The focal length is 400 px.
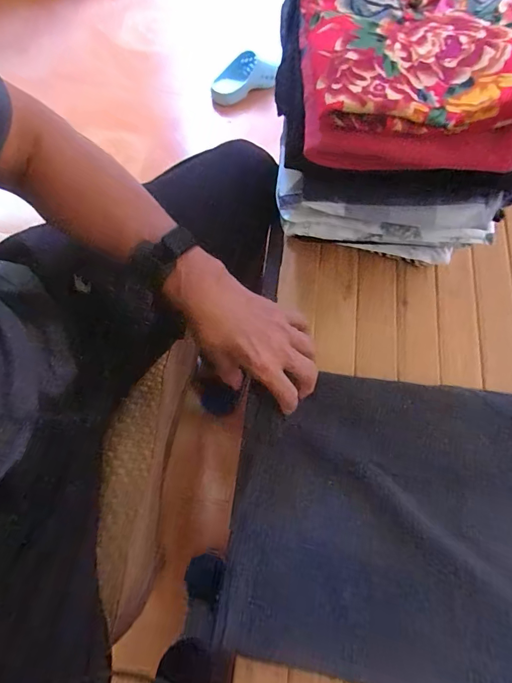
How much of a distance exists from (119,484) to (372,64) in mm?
529

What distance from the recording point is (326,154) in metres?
0.318

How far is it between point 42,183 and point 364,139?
0.884 feet

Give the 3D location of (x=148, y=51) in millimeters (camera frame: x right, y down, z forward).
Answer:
(-331, -900, 1110)

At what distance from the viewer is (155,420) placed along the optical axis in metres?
0.562

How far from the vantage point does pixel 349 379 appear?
0.462 meters

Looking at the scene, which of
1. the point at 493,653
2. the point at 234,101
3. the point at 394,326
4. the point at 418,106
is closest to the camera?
the point at 418,106

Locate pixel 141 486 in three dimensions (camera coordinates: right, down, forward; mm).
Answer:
(-146, 176, 544)

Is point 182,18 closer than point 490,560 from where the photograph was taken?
No

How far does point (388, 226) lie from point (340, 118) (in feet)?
0.508

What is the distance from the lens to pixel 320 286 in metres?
0.510

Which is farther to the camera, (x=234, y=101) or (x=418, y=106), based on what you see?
(x=234, y=101)

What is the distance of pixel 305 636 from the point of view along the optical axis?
0.412m

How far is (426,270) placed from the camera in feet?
1.650

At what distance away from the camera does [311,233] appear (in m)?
0.445

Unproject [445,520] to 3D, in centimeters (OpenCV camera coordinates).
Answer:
(19.2, 17.4, 43.4)

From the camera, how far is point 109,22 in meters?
1.175

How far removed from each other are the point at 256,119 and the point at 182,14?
49.2 cm

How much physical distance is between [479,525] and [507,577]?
4.6 cm

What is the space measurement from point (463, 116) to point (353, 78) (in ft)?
0.297

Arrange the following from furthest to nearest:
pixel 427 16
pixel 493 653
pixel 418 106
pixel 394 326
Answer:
pixel 394 326 > pixel 493 653 > pixel 427 16 > pixel 418 106

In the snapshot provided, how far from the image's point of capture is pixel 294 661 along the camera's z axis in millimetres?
403

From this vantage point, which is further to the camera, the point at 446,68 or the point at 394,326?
the point at 394,326
